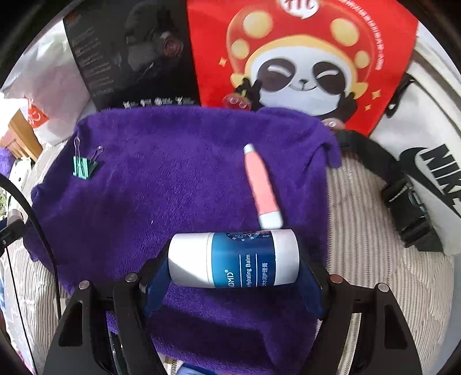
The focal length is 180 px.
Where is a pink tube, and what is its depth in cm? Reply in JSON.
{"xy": [262, 187], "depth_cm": 14.5}
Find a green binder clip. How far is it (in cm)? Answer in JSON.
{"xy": [83, 166], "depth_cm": 16.1}
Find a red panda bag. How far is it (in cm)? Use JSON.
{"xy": [302, 58], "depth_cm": 11.9}
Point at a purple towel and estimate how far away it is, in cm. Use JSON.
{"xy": [173, 187], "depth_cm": 15.9}
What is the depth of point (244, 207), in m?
0.149
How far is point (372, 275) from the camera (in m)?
0.118
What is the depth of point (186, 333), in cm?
10.0
